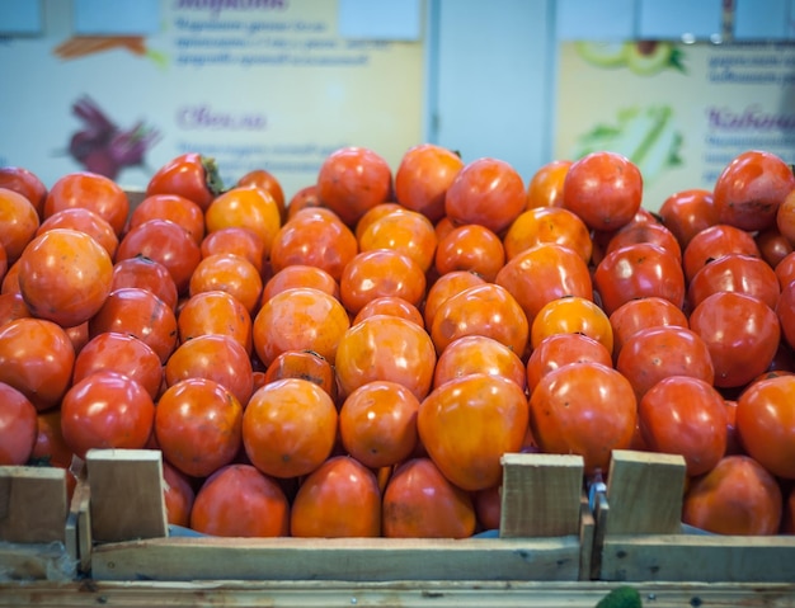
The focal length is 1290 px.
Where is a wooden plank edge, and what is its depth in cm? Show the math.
Position in the image: (339, 559)
Edge pixels: (92, 559), (579, 559)
Apparent size = 579 - 92 = 487 px
Real size ≈ 38.1 cm
Distance = focal length * real size / apparent size = 1290 * 38.1 / 487 = 100.9 cm
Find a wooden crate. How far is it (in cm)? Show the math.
Position in the image: (502, 557)
Edge pixels: (90, 535), (589, 535)
Apparent size = 589 - 90 = 499 px
Real size ≈ 38.9 cm
Distance = focal length * real size / apparent size = 1290 * 38.9 / 499 = 100.6 cm
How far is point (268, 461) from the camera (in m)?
1.057
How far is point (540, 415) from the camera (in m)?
1.050
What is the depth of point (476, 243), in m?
1.352
